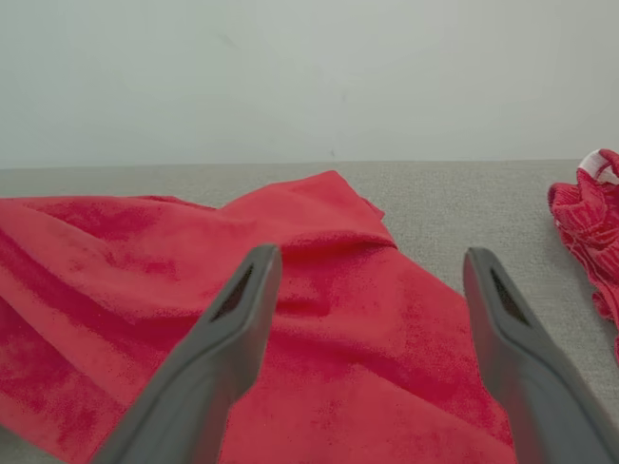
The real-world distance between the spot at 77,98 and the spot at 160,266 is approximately 63.5 centimeters.
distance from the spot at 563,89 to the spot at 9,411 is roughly 65.7 centimeters
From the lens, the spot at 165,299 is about 23.0 centimeters away.
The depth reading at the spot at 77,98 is 78.0 centimeters.
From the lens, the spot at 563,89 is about 59.0 centimeters away.
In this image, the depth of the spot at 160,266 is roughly 25.8 centimeters.
